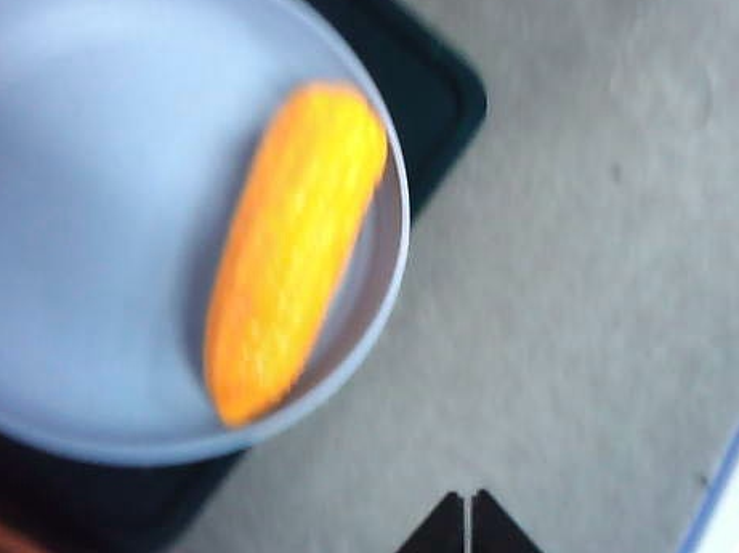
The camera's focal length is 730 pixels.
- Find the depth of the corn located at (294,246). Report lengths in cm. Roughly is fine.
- 28 cm
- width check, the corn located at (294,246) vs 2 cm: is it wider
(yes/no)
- Yes
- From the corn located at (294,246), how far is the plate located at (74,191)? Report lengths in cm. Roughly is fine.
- 10 cm
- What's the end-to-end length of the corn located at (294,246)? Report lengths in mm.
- 145 mm
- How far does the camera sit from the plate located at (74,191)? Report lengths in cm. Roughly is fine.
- 30 cm
